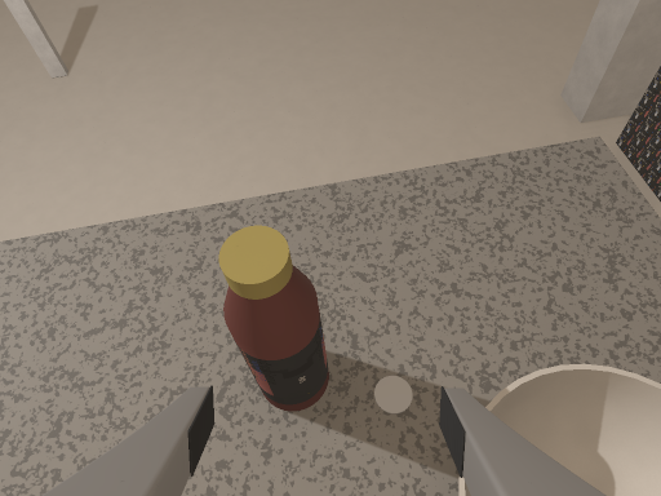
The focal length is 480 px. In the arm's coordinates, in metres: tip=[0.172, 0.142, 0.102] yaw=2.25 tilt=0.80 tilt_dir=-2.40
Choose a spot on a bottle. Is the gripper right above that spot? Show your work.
Bottle: pixel (274, 318)
Where the gripper would land, going straight down: (344, 491)
Gap right in the image ≈ -0.027 m
Gap up in the image ≈ 0.054 m
Image right, in the arm's axes = (cos(yaw), sin(yaw)) = (cos(2.25), sin(2.25)) = (-0.628, 0.778)
Image up, in the arm's axes = (-sin(yaw), cos(yaw)) = (-0.778, -0.628)
Move = gap right · image right + gap up · image up = -0.027 · (-0.628, 0.778) + 0.054 · (-0.778, -0.628) = (-0.025, -0.055) m
Target = tip + move = (0.172, 0.142) + (-0.025, -0.055) = (0.147, 0.087) m
Distance to move = √((-0.025)² + (-0.055)²) = 0.060 m
Lined up (within 0.02 m)? 0.060 ≥ 0.02, so no
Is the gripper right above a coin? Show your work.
Coin: pixel (393, 394)
Where the gripper would land, going straight down: (344, 491)
Gap right in the image ≈ 0.033 m
Gap up in the image ≈ 0.057 m
Image right, in the arm's axes = (cos(yaw), sin(yaw)) = (cos(2.25), sin(2.25)) = (-0.628, 0.778)
Image up, in the arm's axes = (-sin(yaw), cos(yaw)) = (-0.778, -0.628)
Move = gap right · image right + gap up · image up = 0.033 · (-0.628, 0.778) + 0.057 · (-0.778, -0.628) = (-0.065, -0.010) m
Target = tip + move = (0.172, 0.142) + (-0.065, -0.010) = (0.107, 0.132) m
Distance to move = √((-0.065)² + (-0.010)²) = 0.066 m
Lined up (within 0.02 m)? 0.066 ≥ 0.02, so no
